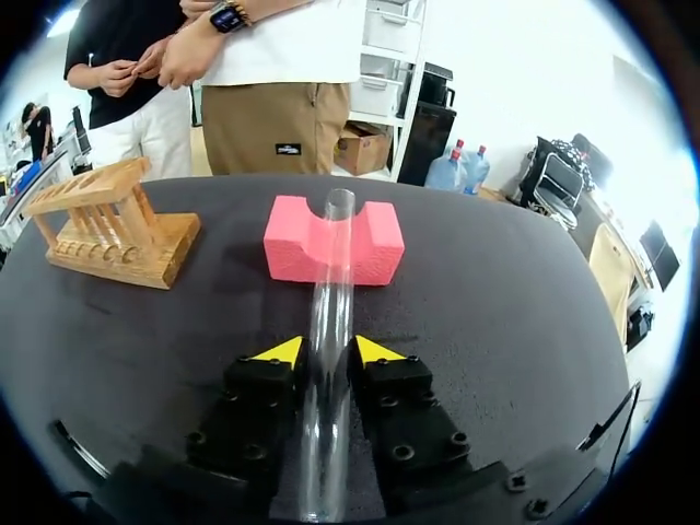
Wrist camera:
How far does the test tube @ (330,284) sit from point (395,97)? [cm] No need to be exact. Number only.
129

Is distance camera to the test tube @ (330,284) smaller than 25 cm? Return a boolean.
true

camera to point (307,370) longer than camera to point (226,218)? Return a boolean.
false

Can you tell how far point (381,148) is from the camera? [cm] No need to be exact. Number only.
134

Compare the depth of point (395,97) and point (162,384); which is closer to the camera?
point (162,384)

